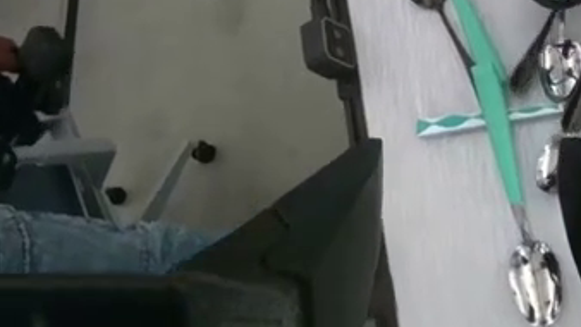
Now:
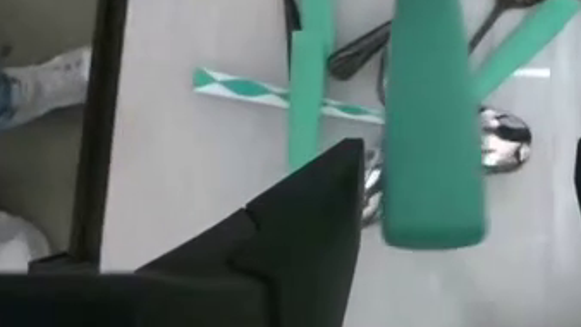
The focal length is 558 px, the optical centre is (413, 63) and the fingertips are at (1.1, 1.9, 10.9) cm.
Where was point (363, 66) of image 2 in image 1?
[528, 77]
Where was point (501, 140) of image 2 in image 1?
out of view
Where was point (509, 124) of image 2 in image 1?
out of view
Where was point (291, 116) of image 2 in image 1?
[489, 129]
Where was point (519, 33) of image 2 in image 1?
out of view
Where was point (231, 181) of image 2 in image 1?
[462, 190]
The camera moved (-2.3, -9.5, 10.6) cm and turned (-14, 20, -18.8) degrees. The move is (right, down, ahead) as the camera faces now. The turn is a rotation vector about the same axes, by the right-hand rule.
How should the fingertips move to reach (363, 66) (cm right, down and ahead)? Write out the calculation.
Match in image 1: (528, 77)
Lens distortion: small
Without the rotation = (528, 77) rotated by (14, -20, 18.8) degrees = (346, -55)
Disparity in y = -55 - 66 = -121 px
Pixels from centre = -55 - 63 = -118 px
Depth = (focal length * move down - pixels from centre * move ahead) / disparity = (558 * (-9.5) - (-118) * 10.6) / (-121) = (-5301 - (-1250.8)) / (-121) = -4050.2 / (-121) = 33.5 cm
Right of the camera = (x - centre x) * depth / focal length = (363 - 413) * 33.5 / 558 = -3.0 cm
Down from the camera = (y - centre y) * depth / focal length = (66 - 63) * 33.5 / 558 = 0.2 cm
Offset = (right, down, depth) - fingertips = (-3.0, 0.2, 33.5) - (1.1, 1.9, 10.9) = (-4.1, -1.7, 22.6) cm
Would the fingertips close on that exact spot? no
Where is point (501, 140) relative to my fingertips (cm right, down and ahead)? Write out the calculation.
Match in image 1: out of view, so can't triangulate
Depth ≈ 31.2 cm
Right of the camera = (x - centre x) * depth / focal length = (501 - 413) * 31.2 / 558 = 4.9 cm
Down from the camera = (y - centre y) * depth / focal length = (140 - 63) * 31.2 / 558 = 4.3 cm
Offset = (right, down, depth) - fingertips = (4.9, 4.3, 31.2) - (1.1, 1.9, 10.9) = (3.8, 2.4, 20.3) cm
Would the fingertips close on that exact spot? no
